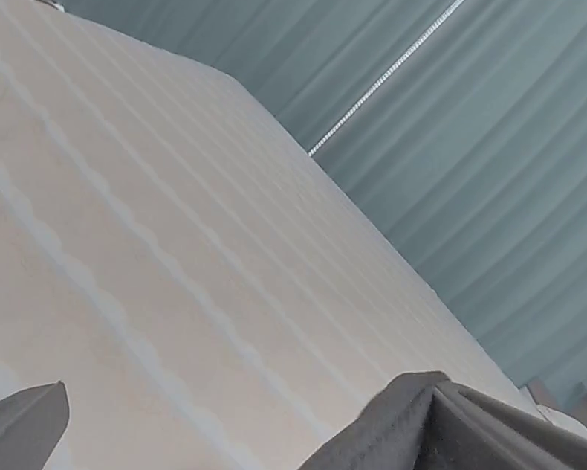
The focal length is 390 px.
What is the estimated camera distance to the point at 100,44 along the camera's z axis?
486 mm

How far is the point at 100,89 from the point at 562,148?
1472 mm

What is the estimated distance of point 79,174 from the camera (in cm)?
25.7

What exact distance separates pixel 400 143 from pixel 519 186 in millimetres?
463

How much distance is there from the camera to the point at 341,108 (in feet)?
4.521

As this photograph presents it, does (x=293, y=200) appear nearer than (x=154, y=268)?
No

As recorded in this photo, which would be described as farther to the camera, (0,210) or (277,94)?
(277,94)

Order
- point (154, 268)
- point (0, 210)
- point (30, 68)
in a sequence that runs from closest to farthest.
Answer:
1. point (0, 210)
2. point (154, 268)
3. point (30, 68)

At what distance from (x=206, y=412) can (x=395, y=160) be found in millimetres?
1300

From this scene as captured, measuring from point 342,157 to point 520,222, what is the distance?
27.67 inches

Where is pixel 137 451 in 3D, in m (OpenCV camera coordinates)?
(-0.070, 0.102, 0.158)

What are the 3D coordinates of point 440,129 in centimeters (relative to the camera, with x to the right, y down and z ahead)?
(53.1, -36.7, 131.9)

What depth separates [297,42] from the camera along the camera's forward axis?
4.448ft

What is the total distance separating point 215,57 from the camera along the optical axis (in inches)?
56.69

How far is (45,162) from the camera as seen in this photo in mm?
237

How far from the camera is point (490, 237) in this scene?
4.469ft

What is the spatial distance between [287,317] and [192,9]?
1.517m

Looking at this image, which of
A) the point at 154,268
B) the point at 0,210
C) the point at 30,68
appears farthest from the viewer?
the point at 30,68

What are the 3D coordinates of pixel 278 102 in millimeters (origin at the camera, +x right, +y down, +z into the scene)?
(-53, -508, 1425)

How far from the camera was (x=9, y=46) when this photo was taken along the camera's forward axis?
288 millimetres

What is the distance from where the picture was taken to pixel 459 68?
125.3 cm

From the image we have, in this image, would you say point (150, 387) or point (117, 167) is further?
point (117, 167)

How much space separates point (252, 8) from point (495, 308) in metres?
1.501
